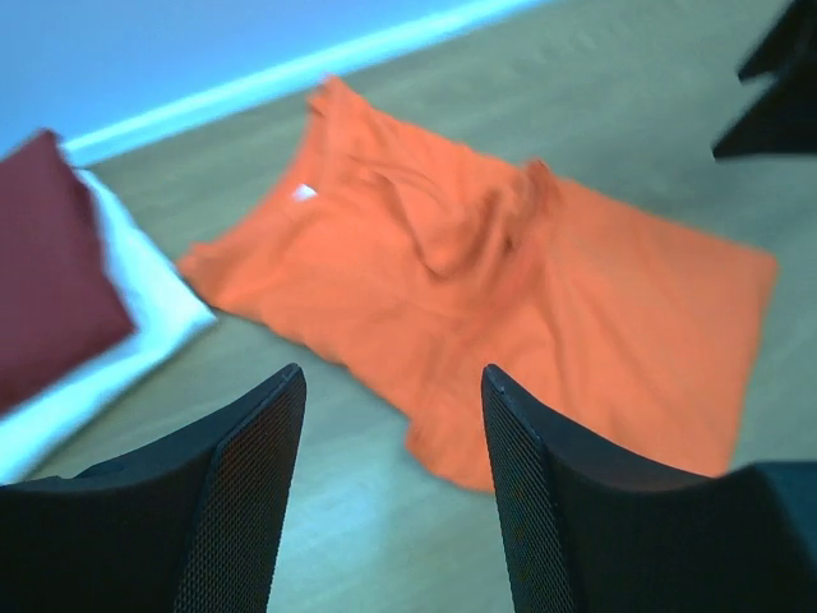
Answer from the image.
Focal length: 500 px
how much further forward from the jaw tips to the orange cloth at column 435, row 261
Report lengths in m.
0.192 metres.

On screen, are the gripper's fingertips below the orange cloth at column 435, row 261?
Yes.

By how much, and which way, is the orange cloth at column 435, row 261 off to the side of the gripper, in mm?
Right 25 millimetres.

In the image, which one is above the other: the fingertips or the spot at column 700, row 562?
The fingertips.

